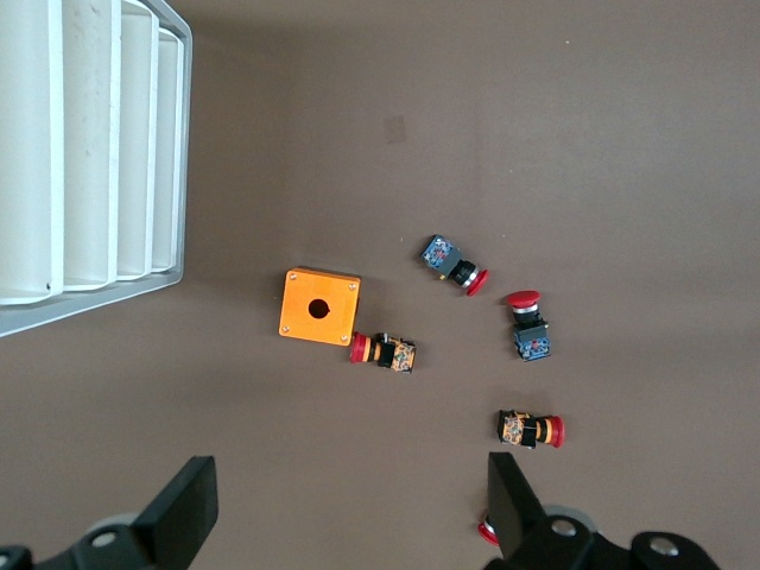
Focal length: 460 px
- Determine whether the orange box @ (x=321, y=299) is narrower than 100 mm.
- yes
